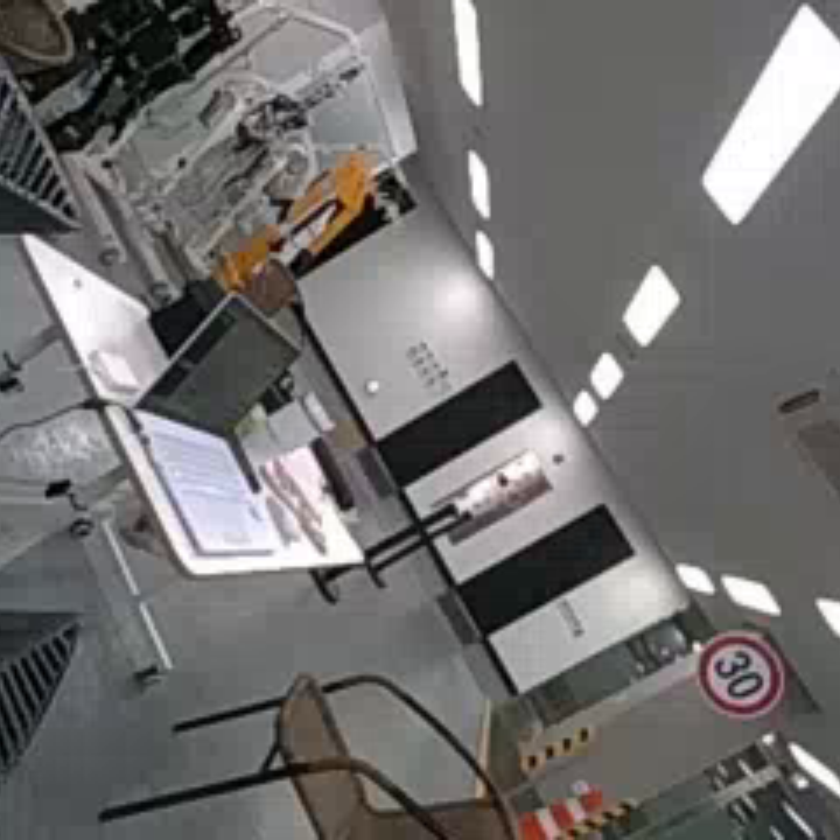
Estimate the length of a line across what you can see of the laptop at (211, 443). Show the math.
True span ≈ 36.5 cm
Edge pixels: (200, 550), (226, 299)
Span in the image = √((226 - 200)² + (550 - 299)²) = 252 px
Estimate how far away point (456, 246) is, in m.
8.669
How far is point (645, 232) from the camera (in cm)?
457.7
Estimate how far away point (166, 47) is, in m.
3.097
